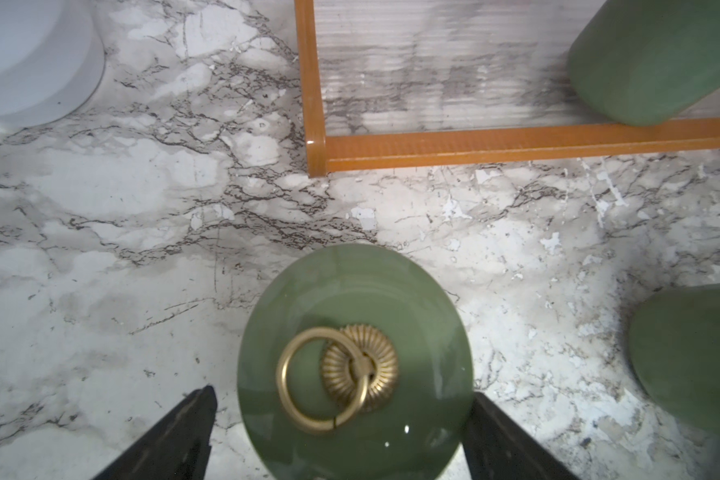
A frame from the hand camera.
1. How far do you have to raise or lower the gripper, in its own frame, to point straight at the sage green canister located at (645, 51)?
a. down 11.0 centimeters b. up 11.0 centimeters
b. up 11.0 centimeters
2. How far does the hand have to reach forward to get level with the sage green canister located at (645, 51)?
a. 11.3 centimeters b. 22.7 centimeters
a. 11.3 centimeters
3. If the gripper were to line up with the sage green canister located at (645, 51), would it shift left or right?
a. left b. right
b. right
